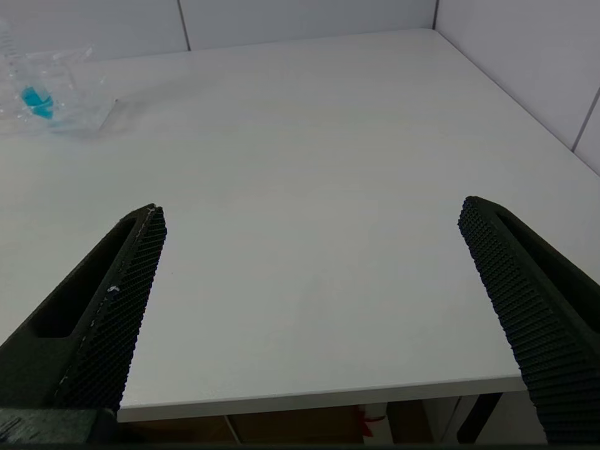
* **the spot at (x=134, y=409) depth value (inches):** 9.5
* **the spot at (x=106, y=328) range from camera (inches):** 3.2
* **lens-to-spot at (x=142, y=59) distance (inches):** 27.7
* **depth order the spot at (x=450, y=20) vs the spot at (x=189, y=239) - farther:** spot at (x=450, y=20)
